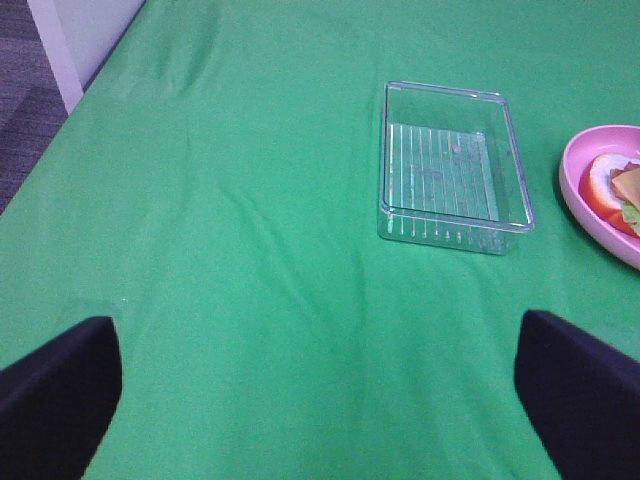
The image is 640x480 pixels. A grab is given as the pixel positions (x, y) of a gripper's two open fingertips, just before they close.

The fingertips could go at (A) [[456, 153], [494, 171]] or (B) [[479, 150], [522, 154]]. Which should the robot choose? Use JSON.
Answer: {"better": "B", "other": "too_narrow"}

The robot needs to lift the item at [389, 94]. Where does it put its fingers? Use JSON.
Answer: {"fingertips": [[367, 162], [396, 166]]}

